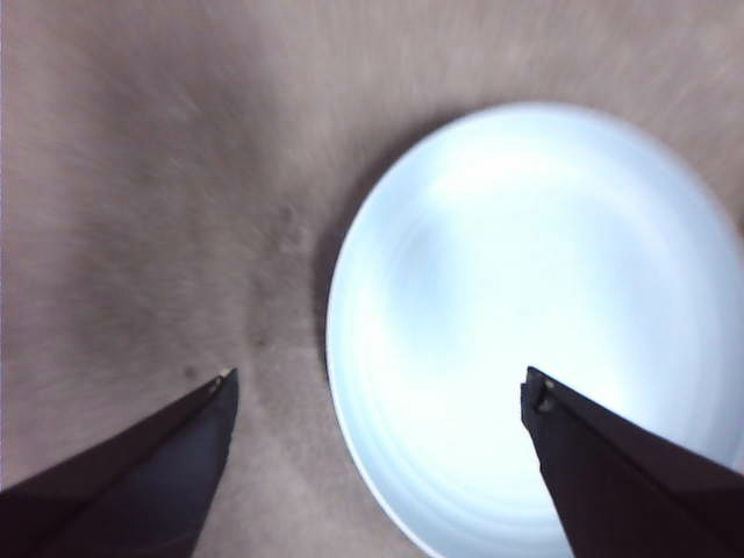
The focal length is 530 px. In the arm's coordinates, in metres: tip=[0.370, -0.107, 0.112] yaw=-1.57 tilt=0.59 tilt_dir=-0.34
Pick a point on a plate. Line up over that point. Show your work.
Plate: pixel (538, 235)
Going straight down, the gripper lands at: (339, 387)
Offset right in the image ≈ 0.098 m
Offset up in the image ≈ 0.071 m
Image right, in the arm's axes = (cos(yaw), sin(yaw)) = (cos(-1.57), sin(-1.57)) = (0.001, -1.000)
Image up, in the arm's axes = (-sin(yaw), cos(yaw)) = (1.000, 0.001)
Move = offset right × image right + offset up × image up = 0.098 × (0.001, -1.000) + 0.071 × (1.000, 0.001) = (0.071, -0.098) m
Goal = tip + move = (0.370, -0.107) + (0.071, -0.098) = (0.441, -0.205) m
Distance to move = √(0.071² + (-0.098)²) = 0.121 m
Lined up before moving (within 0.02 m)? 0.121 ≥ 0.02, so no
